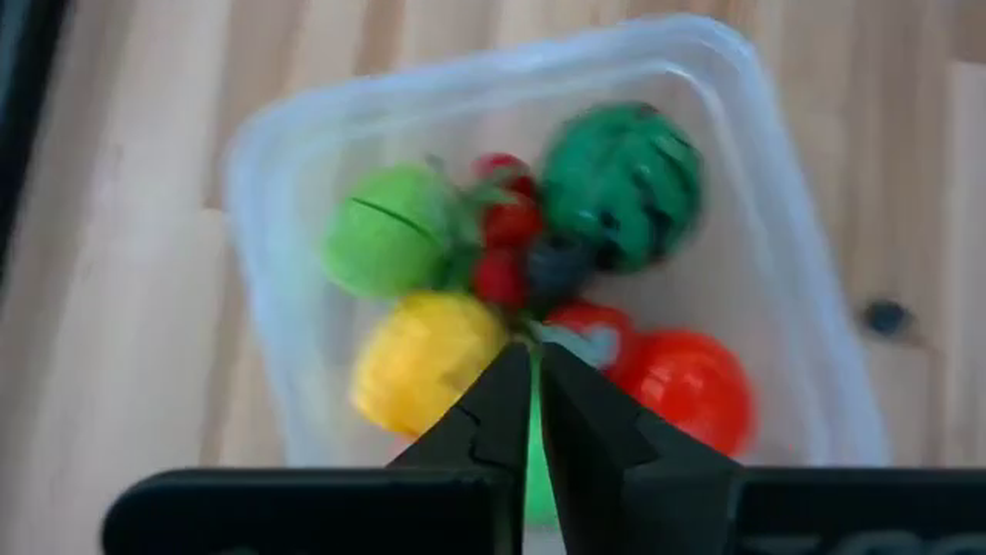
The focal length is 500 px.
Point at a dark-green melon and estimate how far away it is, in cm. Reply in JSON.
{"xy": [623, 167], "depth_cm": 17.6}
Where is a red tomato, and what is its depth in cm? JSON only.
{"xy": [695, 384], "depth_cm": 16.5}
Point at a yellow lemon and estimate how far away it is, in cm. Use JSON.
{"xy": [419, 355], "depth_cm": 16.4}
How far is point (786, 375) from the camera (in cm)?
21.9
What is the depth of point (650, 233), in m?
0.179
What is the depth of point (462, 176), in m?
0.219
